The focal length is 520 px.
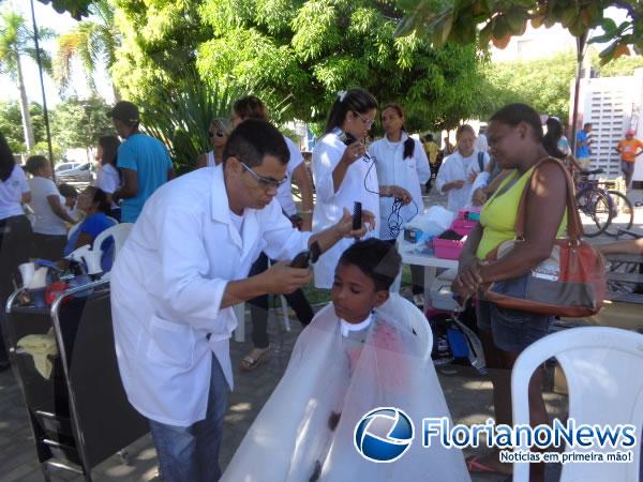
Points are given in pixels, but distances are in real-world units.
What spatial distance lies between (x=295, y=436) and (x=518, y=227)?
3.89 feet

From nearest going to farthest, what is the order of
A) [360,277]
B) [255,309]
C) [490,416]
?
[360,277] → [490,416] → [255,309]

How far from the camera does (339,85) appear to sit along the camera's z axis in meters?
9.84

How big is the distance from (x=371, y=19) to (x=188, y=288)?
29.9ft

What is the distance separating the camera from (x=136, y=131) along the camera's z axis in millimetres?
4086

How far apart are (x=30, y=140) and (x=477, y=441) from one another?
2810 cm

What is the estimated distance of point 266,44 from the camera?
395 inches

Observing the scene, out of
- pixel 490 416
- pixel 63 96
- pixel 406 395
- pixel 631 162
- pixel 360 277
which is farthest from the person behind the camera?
pixel 63 96

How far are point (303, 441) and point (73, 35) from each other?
82.3ft

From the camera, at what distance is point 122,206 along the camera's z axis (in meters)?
4.12

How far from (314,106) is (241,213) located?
30.9 ft

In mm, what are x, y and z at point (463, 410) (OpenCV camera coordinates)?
(870, 1041, 3205)

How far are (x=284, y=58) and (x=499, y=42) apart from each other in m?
8.02

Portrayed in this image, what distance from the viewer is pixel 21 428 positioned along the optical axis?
3.12m

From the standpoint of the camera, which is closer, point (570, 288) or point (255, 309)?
point (570, 288)

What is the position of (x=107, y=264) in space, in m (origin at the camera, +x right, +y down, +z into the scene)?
(-1.37, 0.15, 3.36)

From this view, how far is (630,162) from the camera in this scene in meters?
12.8

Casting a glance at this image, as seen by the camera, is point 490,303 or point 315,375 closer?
point 315,375

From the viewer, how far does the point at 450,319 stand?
3.86 meters

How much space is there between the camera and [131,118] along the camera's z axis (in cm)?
401

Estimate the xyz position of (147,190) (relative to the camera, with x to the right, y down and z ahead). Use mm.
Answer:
(-1343, -393, 4035)

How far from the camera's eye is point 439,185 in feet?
17.9

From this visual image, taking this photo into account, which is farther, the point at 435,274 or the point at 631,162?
the point at 631,162
